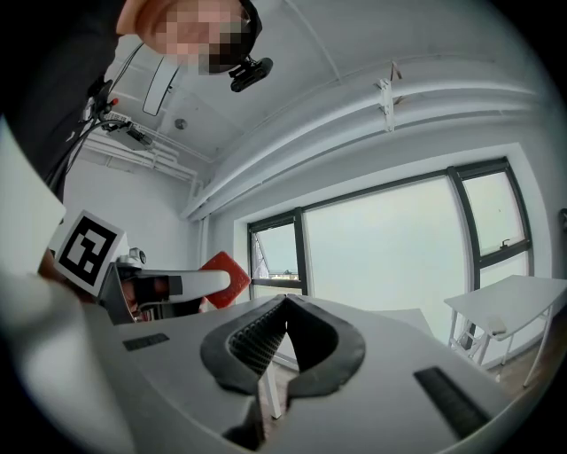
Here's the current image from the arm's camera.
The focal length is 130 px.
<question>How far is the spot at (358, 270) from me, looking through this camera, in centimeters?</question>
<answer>114.8 cm.</answer>
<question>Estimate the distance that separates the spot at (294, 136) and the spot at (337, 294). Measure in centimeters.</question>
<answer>142.9 cm.</answer>
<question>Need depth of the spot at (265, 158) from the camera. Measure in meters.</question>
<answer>1.102 m.</answer>
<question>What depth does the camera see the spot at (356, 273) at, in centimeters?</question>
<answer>115.5 cm.</answer>
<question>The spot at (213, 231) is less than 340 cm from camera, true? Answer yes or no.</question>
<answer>Yes.</answer>
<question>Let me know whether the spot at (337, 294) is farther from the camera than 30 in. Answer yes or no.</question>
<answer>Yes.</answer>
